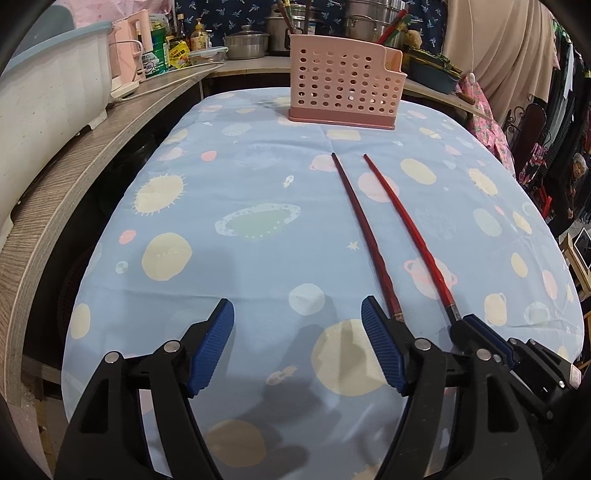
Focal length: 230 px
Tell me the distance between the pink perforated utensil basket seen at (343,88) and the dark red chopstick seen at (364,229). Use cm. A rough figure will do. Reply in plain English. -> The straight-line distance between the pink perforated utensil basket seen at (343,88) and the dark red chopstick seen at (364,229) is 24 cm.
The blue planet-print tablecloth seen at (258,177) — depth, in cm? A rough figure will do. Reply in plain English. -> The blue planet-print tablecloth seen at (258,177) is at a depth of 23 cm.
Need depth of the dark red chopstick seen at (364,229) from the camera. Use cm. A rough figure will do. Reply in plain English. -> The distance between the lens and the dark red chopstick seen at (364,229) is 19 cm.
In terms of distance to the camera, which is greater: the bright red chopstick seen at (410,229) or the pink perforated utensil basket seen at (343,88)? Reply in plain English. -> In this photo, of the bright red chopstick seen at (410,229) and the pink perforated utensil basket seen at (343,88), the more distant one is the pink perforated utensil basket.
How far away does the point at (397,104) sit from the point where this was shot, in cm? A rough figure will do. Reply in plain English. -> In camera coordinates, the point at (397,104) has a depth of 30 cm.
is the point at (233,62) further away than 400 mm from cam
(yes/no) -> yes
